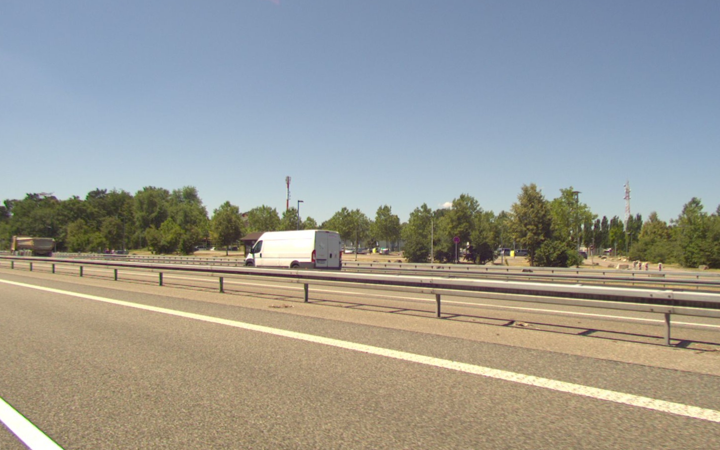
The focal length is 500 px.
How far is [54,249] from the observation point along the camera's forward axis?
226 ft

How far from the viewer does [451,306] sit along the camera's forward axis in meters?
11.9

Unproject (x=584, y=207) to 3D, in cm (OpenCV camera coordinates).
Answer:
(2323, -171, 5054)

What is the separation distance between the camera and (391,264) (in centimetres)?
3432

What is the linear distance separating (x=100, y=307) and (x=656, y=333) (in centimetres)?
1149

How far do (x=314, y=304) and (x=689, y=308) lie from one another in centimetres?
788

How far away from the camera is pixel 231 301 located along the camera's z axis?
41.4 feet

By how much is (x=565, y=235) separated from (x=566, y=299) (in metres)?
40.5

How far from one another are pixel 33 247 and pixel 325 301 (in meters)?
71.0

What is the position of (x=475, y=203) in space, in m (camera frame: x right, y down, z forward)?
(18.27, -3.33, 77.62)

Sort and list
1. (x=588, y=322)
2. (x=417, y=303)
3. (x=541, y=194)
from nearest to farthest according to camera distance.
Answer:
(x=588, y=322)
(x=417, y=303)
(x=541, y=194)

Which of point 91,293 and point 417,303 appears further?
point 91,293

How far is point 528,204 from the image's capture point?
151 feet

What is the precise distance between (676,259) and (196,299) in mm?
52547

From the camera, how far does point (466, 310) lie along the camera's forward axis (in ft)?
35.9

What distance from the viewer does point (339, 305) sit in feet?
38.3

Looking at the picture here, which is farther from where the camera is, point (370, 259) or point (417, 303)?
point (370, 259)

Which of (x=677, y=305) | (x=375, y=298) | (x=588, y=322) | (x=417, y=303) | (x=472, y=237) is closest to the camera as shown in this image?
(x=677, y=305)

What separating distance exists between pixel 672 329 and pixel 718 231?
42.4 metres

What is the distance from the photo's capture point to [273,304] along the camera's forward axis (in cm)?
1182

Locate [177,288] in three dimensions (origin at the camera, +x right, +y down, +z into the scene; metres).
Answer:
(-6.20, 2.12, 17.17)

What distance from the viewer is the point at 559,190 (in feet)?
170

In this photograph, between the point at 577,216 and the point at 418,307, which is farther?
the point at 577,216
